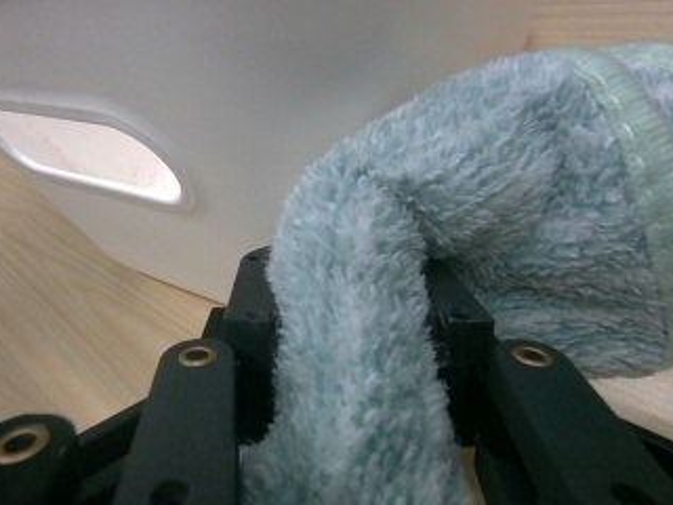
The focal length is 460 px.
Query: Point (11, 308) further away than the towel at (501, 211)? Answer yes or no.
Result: yes
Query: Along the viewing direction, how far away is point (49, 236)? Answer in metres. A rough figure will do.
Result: roughly 0.26 metres
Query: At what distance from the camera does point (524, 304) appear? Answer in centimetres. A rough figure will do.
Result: roughly 9 centimetres
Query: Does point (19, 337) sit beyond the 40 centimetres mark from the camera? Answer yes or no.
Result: no
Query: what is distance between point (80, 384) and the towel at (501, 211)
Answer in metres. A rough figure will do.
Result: roughly 0.19 metres
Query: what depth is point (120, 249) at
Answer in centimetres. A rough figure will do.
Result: roughly 21 centimetres
